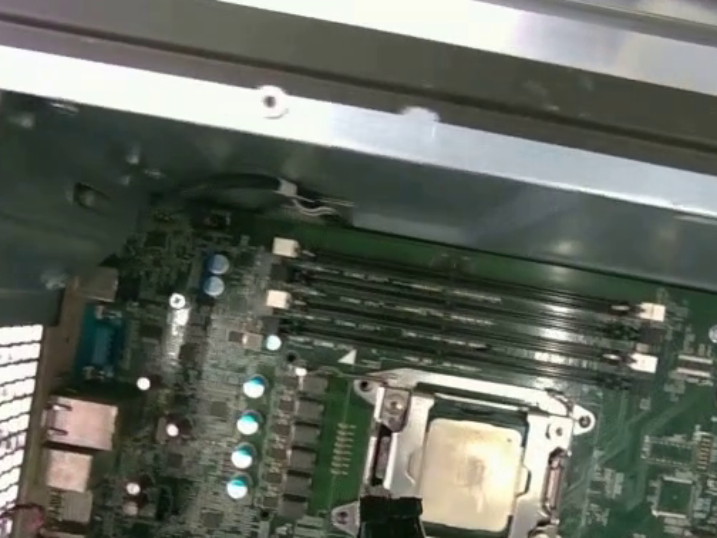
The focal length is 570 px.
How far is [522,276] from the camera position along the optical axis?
0.24 meters

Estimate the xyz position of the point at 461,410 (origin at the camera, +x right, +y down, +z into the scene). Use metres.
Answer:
(0.042, 0.058, 0.230)

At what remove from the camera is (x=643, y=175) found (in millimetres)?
89

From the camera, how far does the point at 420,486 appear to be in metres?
0.22

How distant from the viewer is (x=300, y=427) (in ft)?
0.74

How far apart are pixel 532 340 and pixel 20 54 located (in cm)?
20.4

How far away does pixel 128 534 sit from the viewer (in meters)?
0.22

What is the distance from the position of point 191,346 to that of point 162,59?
0.532 feet

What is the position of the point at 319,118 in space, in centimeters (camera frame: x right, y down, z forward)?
(-0.6, -2.3, 8.7)

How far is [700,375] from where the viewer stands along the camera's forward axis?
0.786ft

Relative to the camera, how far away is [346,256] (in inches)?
9.22

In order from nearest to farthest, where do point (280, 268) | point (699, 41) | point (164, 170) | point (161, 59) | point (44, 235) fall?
1. point (161, 59)
2. point (44, 235)
3. point (164, 170)
4. point (280, 268)
5. point (699, 41)

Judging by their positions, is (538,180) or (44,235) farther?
(44,235)

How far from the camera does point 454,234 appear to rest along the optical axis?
0.701 ft

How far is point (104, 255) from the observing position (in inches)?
7.04

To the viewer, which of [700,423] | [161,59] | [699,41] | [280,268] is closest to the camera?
[161,59]

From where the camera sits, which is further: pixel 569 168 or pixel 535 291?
pixel 535 291

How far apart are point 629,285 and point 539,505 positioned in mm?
100

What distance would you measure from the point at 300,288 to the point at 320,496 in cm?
8.7

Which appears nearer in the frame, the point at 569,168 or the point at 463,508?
the point at 569,168

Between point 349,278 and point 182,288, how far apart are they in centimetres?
6.9

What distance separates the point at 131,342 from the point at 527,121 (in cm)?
19.2

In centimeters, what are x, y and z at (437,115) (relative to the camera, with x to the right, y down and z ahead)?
(1.2, -2.3, 8.8)
